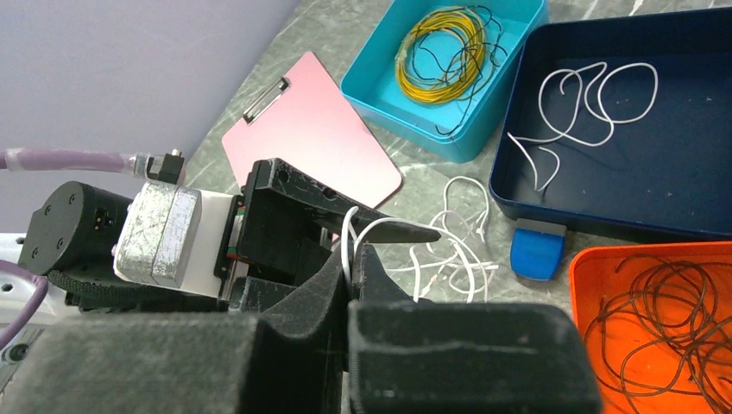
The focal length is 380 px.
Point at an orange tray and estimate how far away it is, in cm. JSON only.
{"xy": [598, 284], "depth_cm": 31.8}
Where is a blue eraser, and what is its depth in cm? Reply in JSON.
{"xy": [537, 245], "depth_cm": 33.5}
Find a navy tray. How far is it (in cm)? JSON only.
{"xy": [641, 189], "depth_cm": 32.5}
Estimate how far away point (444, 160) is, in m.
0.43
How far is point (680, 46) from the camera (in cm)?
33.2
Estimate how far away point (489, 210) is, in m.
0.39
